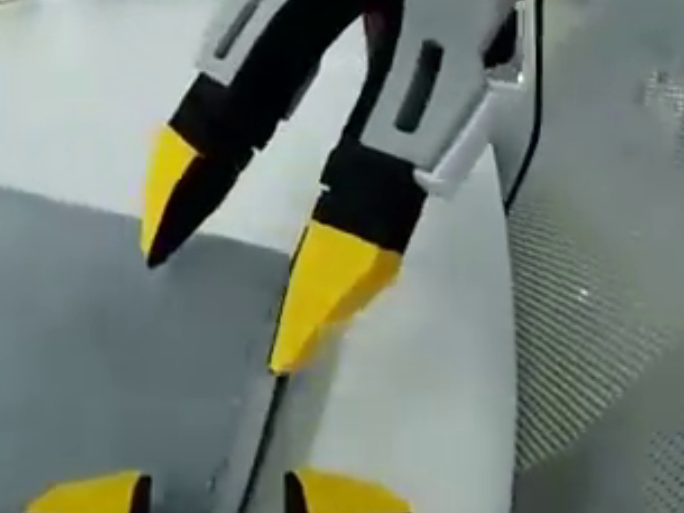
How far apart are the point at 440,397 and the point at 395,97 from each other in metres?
0.11

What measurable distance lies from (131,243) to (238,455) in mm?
119

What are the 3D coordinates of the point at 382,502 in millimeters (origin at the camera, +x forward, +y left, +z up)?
(91, -11, -52)

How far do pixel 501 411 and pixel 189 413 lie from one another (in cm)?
12.0

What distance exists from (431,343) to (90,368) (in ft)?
0.45

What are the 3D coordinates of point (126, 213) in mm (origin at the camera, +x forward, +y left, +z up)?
(226, 110, 22)

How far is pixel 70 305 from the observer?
0.595 ft

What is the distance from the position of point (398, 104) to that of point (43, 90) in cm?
34.2

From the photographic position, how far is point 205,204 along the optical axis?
162 millimetres

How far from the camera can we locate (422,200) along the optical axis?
0.13 metres

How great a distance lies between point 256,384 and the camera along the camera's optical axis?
0.17 m

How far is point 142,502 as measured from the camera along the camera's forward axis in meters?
0.09

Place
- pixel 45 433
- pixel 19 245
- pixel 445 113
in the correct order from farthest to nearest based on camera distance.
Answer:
pixel 19 245 > pixel 45 433 > pixel 445 113

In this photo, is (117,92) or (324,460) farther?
(117,92)

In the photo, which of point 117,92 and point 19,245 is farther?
point 117,92

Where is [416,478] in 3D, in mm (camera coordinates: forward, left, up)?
(153, -29, -76)

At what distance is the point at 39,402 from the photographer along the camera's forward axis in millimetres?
148

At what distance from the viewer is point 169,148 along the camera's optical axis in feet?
0.49

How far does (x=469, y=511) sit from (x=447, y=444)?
2.7 cm

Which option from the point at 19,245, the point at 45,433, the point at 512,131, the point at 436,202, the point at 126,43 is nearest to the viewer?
the point at 45,433

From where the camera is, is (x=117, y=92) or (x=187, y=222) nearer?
(x=187, y=222)

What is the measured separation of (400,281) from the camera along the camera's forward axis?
0.22 meters

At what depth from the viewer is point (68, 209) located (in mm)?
223
